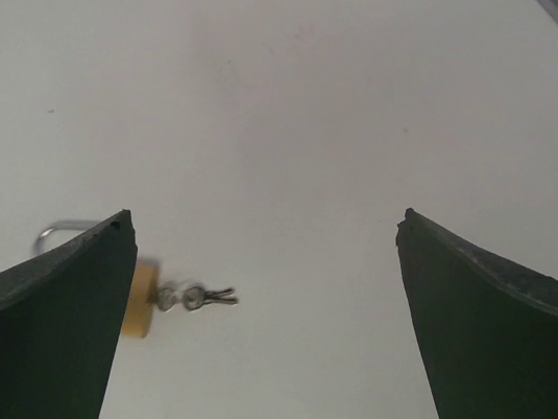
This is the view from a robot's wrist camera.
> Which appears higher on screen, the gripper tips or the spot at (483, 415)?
In the frame, the gripper tips appear higher than the spot at (483, 415).
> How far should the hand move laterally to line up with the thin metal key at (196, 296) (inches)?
Approximately 2.4 inches left.
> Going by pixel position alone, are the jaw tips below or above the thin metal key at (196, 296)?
In the photo, the jaw tips are above the thin metal key at (196, 296).
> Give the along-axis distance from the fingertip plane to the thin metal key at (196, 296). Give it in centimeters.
The thin metal key at (196, 296): 6.7 centimeters.
